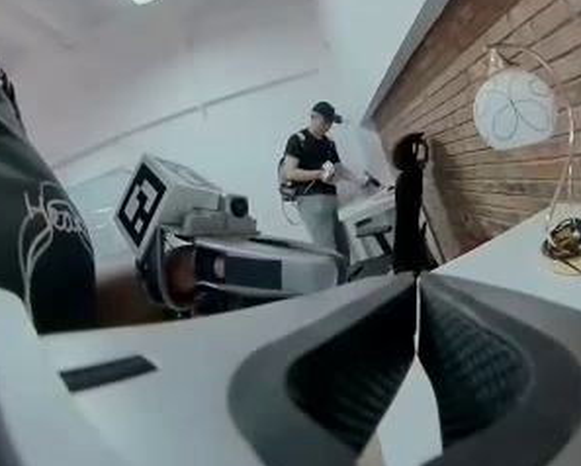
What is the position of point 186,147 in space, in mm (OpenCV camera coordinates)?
(-1087, -799, 3105)

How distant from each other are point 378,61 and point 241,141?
197.3 centimetres

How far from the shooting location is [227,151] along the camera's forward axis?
9.991ft

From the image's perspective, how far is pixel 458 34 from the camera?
0.694 m

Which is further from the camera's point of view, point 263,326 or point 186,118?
point 186,118

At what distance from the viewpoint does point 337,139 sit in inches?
111.42

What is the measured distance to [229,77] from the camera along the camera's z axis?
2924 mm

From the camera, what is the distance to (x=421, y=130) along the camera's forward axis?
1.436 metres

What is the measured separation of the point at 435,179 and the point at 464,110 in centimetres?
70.9

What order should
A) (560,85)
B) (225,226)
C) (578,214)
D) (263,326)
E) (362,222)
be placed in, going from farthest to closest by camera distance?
(362,222) → (578,214) → (560,85) → (225,226) → (263,326)

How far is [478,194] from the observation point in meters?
1.065

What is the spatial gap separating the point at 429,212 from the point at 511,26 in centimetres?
159.4

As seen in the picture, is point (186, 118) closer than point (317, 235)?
No

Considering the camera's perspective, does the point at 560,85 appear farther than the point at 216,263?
Yes

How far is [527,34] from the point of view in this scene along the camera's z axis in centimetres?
41.7

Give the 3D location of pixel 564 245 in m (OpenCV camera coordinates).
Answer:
(0.442, 0.059, 0.369)

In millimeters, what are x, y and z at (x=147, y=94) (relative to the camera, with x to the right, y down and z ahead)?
(-1628, -1329, 3089)

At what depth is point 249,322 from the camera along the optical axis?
0.084 m

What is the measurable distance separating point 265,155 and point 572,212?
275.7 centimetres

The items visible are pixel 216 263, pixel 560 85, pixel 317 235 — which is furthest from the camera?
pixel 317 235

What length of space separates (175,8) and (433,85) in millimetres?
3112

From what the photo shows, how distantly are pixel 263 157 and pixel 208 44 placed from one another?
1387mm

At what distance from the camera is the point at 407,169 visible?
47.50 inches
